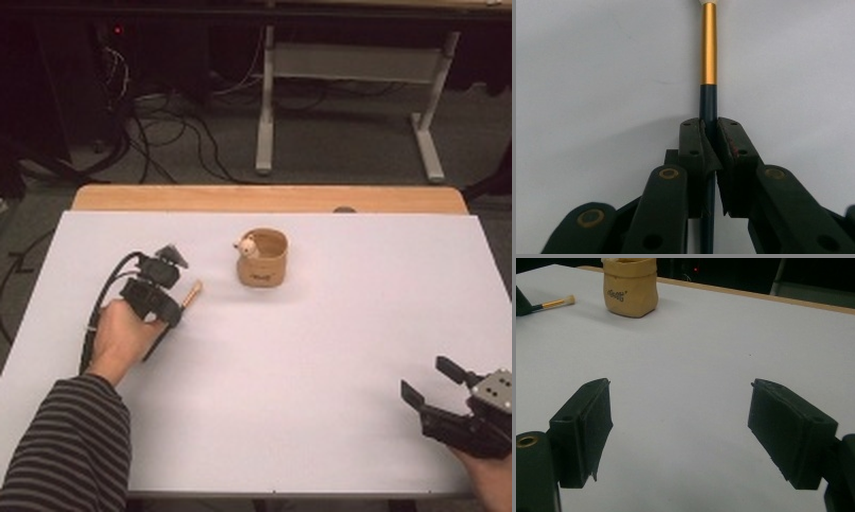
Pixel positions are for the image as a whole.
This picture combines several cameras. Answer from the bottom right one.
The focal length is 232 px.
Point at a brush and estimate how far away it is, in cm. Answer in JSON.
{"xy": [549, 306], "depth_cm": 38.5}
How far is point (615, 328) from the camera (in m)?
0.327
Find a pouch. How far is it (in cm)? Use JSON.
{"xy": [629, 286], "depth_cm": 31.8}
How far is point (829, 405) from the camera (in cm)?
20.1
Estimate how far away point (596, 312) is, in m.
0.370
